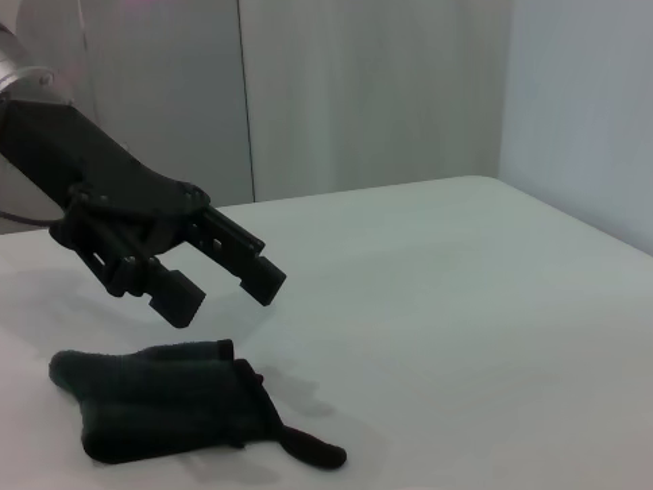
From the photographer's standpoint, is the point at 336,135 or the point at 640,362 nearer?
the point at 640,362

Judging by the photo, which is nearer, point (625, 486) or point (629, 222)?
point (625, 486)

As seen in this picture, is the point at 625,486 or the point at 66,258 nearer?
the point at 625,486

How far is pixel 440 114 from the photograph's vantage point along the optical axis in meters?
1.122

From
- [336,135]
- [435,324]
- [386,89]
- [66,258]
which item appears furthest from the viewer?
[336,135]

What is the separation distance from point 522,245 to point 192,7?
1.127 metres

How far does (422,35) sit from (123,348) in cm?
76.4

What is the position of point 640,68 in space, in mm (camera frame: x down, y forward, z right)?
(-136, 620, 240)

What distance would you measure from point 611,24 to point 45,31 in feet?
3.898

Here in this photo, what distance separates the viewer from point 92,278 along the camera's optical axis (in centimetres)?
60.7

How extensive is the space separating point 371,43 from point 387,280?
0.753m

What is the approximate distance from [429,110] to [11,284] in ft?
2.275

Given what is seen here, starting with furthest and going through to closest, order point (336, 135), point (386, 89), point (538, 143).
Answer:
point (336, 135) → point (386, 89) → point (538, 143)

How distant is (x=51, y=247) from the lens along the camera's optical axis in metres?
0.667

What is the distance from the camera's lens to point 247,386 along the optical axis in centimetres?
41.8

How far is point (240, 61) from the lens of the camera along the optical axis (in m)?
1.676

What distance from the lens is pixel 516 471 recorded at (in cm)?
38.5

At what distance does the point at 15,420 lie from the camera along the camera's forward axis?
1.441 feet

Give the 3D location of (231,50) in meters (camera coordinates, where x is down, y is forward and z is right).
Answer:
(-0.386, 1.647, -0.188)

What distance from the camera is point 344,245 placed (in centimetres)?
65.5

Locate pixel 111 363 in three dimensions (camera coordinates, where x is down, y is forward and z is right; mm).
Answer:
(63, 441, -114)

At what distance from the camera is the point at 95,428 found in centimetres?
40.4

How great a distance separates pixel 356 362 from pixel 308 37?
107.1 cm
